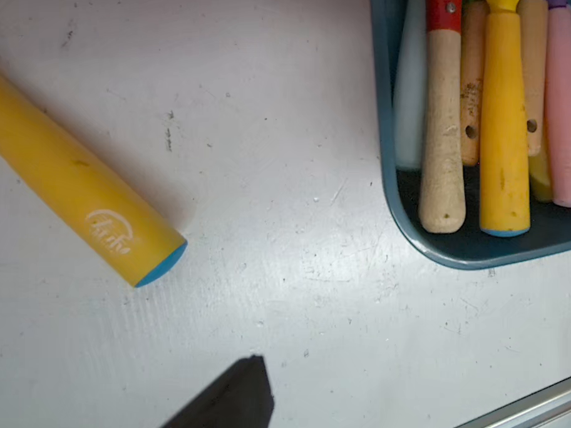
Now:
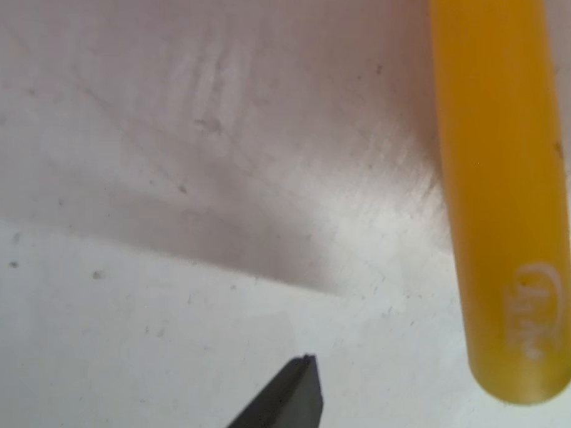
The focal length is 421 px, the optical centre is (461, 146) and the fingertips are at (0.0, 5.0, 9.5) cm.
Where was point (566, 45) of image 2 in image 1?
[103, 120]
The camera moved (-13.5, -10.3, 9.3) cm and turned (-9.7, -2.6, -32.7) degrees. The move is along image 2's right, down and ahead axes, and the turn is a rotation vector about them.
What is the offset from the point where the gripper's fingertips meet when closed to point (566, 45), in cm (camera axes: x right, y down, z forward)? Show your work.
Same point in image 1: (103, 120)
Lens distortion: small
With the camera's turn undone = (103, 120) rotated by (9.7, 2.6, 32.7) degrees = (204, -139)
Parallax in x = 204 - 566 = -362 px
Pixels from centre = 204 - 461 = -257 px
Depth = (focal length * move right - pixels from centre * move ahead) / parallax = (421 * (-13.5) - (-257) * 9.3) / (-362) = (-5683.5 - (-2390.1)) / (-362) = -3293.4 / (-362) = 9.1 cm
Right of the camera = (x - centre x) * depth / focal length = (566 - 461) * 9.1 / 421 = 2.3 cm
Down from the camera = (y - centre y) * depth / focal length = (45 - 146) * 9.1 / 421 = -2.2 cm
From the fingertips = (right, down, depth) - fingertips = (2.3, -2.2, 9.1) - (0.0, 5.0, 9.5) = (2.3, -7.2, -0.4) cm
If I closed now, would that point be between the fingertips? no
